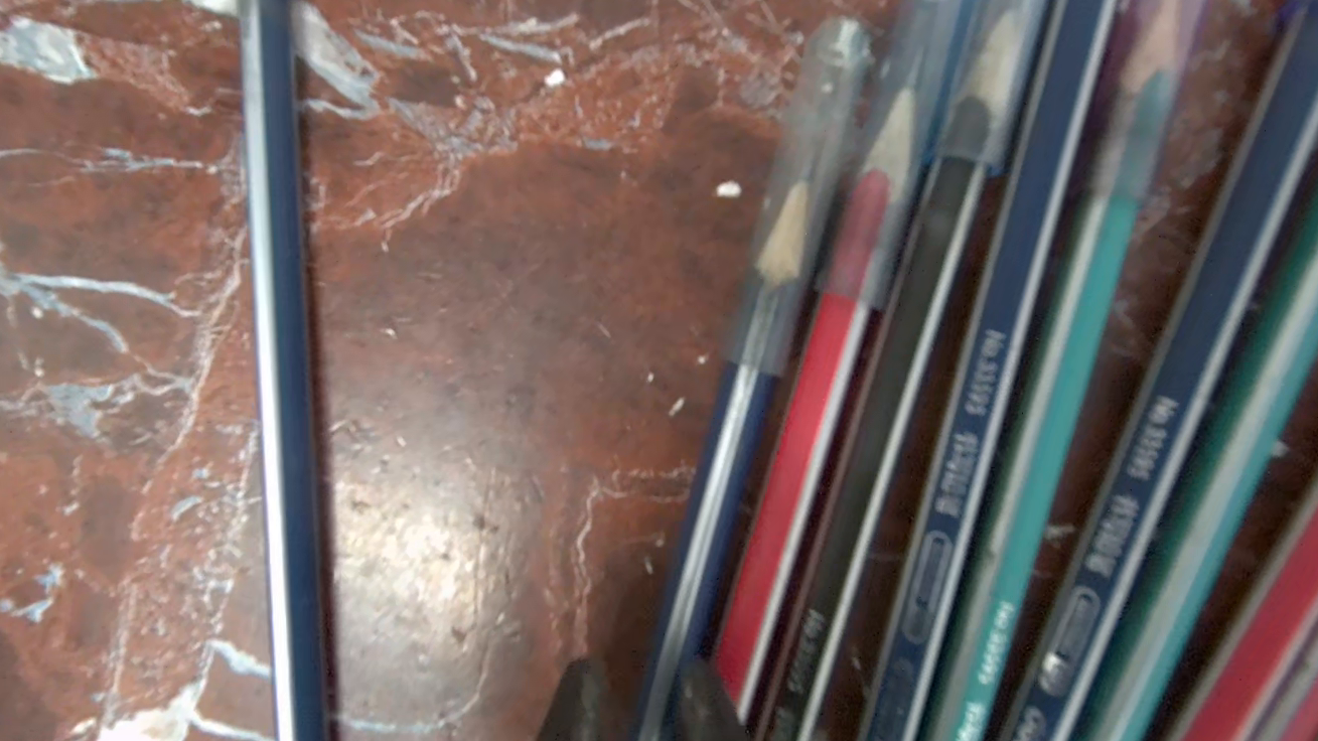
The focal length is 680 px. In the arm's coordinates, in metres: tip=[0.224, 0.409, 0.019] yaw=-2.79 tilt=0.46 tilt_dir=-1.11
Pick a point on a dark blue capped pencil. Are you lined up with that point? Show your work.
Dark blue capped pencil: at (722, 488)
Going straight down, the gripper lands at: (642, 667)
Error right in the picture: about 0.012 m
Error up in the picture: about 0.026 m
Picture right, in the arm's axes = (cos(yaw), sin(yaw)) = (cos(-2.79), sin(-2.79)) = (-0.939, -0.344)
Picture up, in the arm's axes = (-sin(yaw), cos(yaw)) = (0.344, -0.939)
Move = error right * picture right + error up * picture up = 0.012 * (-0.939, -0.344) + 0.026 * (0.344, -0.939) = (-0.002, -0.029) m
Goal = tip + move = (0.224, 0.409) + (-0.002, -0.029) = (0.222, 0.380) m
Length of the move = sqrt((-0.002)^2 + (-0.029)^2) = 0.029 m
Lined up (within 0.02 m)? 0.029 >= 0.02, so no
